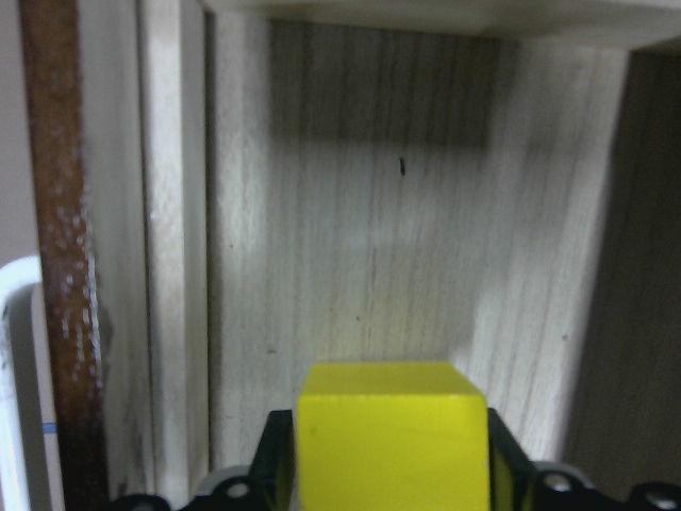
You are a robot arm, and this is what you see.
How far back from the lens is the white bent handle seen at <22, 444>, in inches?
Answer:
5.4
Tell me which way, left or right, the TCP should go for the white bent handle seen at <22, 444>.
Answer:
left
